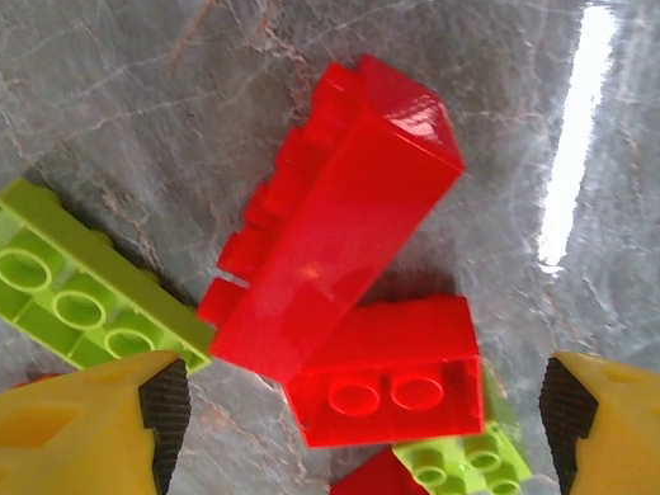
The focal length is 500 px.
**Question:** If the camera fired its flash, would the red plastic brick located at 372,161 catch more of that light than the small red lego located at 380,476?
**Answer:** yes

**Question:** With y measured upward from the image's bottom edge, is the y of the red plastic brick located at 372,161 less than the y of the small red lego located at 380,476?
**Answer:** no

